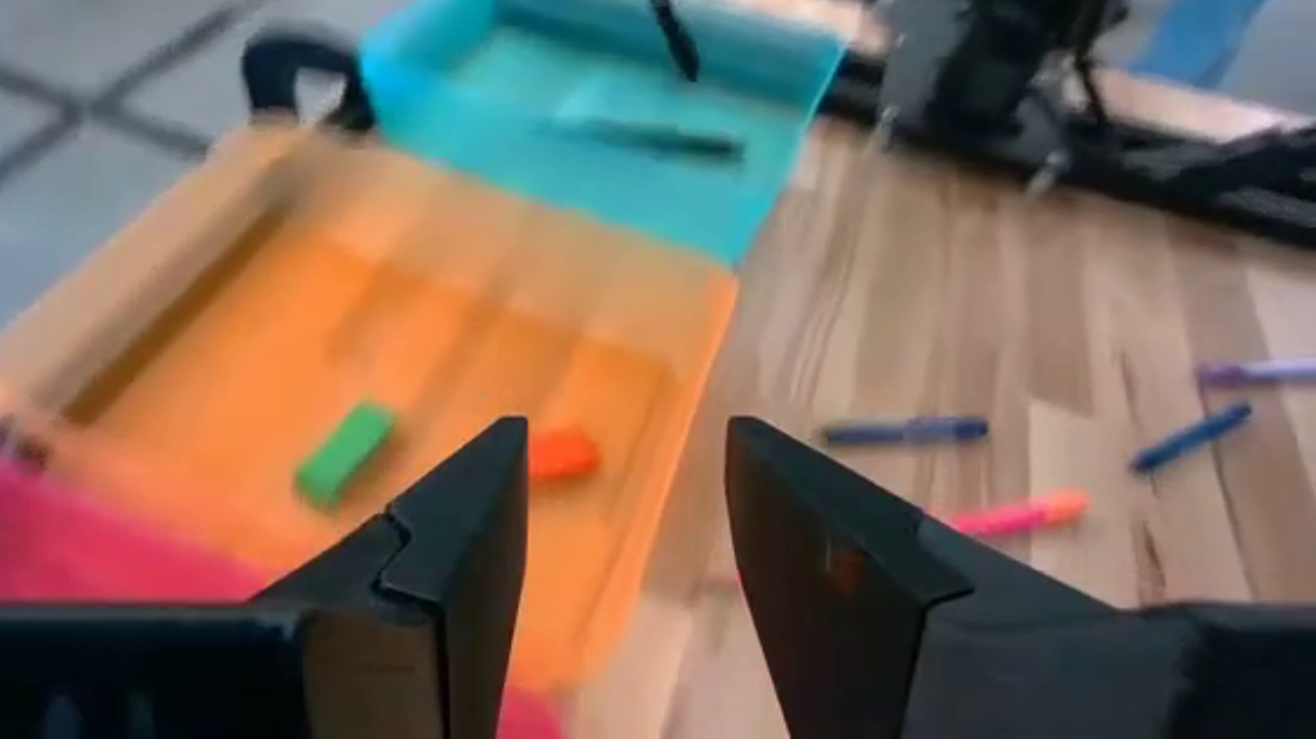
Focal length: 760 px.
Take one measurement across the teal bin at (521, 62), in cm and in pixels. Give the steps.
Physical span ≈ 27.1 cm
Opposite edges: (392, 18), (797, 153)
Span in pixels = √((797 − 392)² + (153 − 18)²) = 427 px
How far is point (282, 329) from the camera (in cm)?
37.4
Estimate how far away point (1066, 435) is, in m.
0.37
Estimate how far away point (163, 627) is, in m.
0.04
